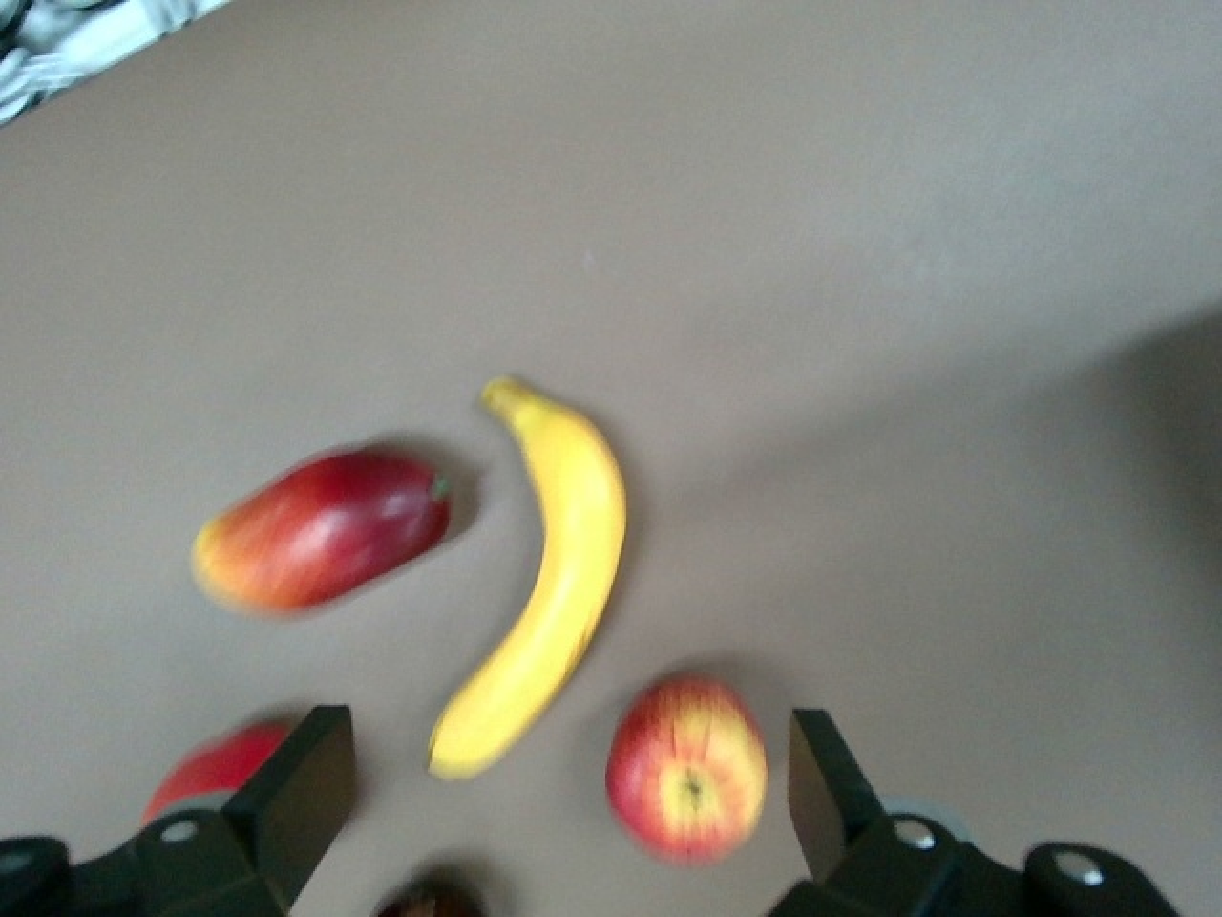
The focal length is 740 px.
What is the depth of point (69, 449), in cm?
37.9
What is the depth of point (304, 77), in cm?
35.8
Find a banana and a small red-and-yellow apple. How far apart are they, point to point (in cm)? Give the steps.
Banana: pixel (510, 688), depth ~ 34.2 cm
Small red-and-yellow apple: pixel (684, 765), depth ~ 31.3 cm
Gap in the image plane ~ 8.1 cm
Depth gap = 34.2 - 31.3 = 2.9 cm
Distance = sqrt(gap in the image plane**2 + depth gap**2) = sqrt(8.1**2 + 2.9**2) = 8.6 cm
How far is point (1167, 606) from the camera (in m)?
0.361
